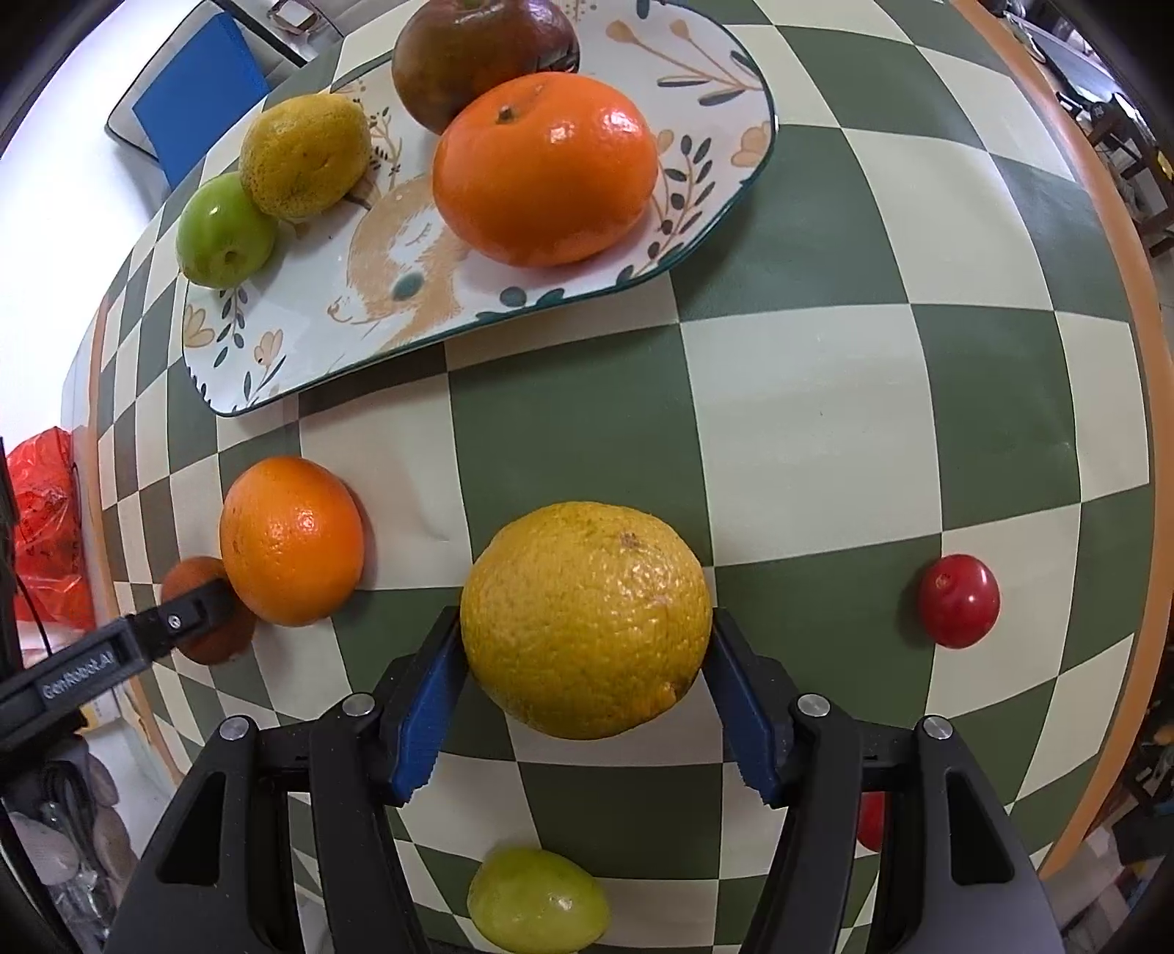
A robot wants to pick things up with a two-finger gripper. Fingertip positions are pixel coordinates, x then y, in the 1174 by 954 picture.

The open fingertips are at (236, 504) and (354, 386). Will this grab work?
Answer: No

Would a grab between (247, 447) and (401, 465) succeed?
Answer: No

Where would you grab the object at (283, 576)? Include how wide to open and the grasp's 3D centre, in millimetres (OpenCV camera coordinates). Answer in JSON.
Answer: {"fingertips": [[277, 450], [343, 632]], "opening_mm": 75, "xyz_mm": [-104, 16, 146]}

